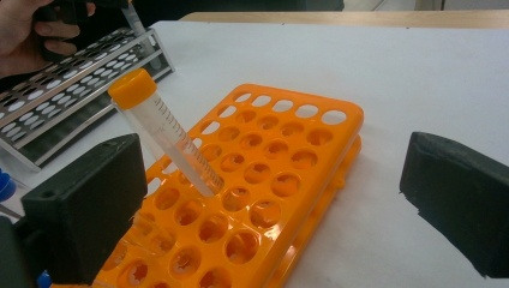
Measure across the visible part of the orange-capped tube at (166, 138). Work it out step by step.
Actual size ≈ 8.4 cm
Edge pixels: (123, 77), (207, 195)
Size in the image = √((207 - 123)² + (195 - 77)²) = 145 px
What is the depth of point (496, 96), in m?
0.225
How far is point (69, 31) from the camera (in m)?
0.328
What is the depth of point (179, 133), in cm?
14.3
